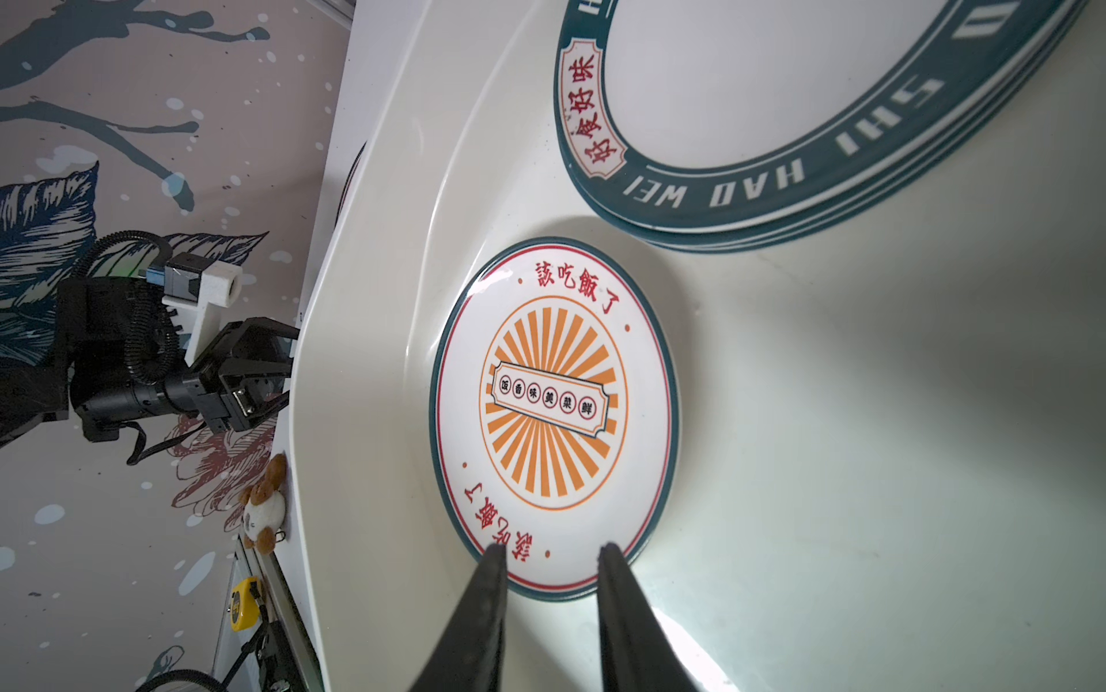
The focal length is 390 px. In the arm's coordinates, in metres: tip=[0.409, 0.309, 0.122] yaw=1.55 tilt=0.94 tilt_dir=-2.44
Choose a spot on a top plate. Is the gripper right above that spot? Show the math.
Top plate: pixel (746, 119)
Spot straight below the gripper: (698, 499)
Offset right in the picture: about 0.038 m
Offset up in the picture: about 0.136 m
Picture right, in the arm's axes = (cos(yaw), sin(yaw)) = (cos(1.55), sin(1.55)) = (0.021, 1.000)
Picture up, in the arm's axes = (-sin(yaw), cos(yaw)) = (-1.000, 0.021)
Move = offset right * picture right + offset up * picture up = 0.038 * (0.021, 1.000) + 0.136 * (-1.000, 0.021) = (-0.135, 0.041) m
Target = tip + move = (0.409, 0.309) + (-0.135, 0.041) = (0.274, 0.350) m
Length of the move = sqrt((-0.135)^2 + 0.041^2) = 0.141 m
Lined up (within 0.02 m)? 0.141 >= 0.02, so no
